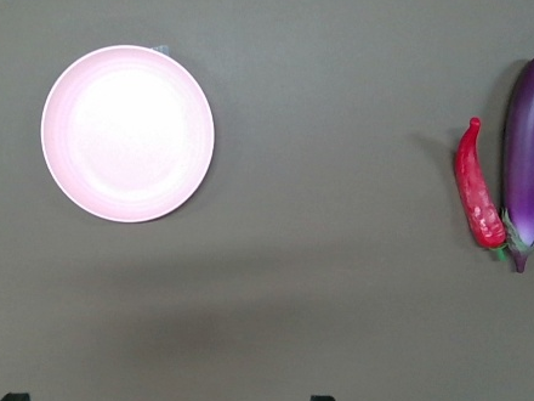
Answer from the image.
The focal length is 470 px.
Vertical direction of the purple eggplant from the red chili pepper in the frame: up
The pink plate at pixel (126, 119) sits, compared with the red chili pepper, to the left in the photo.
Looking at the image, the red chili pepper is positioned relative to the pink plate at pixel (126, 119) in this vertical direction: down.
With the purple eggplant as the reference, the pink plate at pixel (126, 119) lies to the left in the picture.
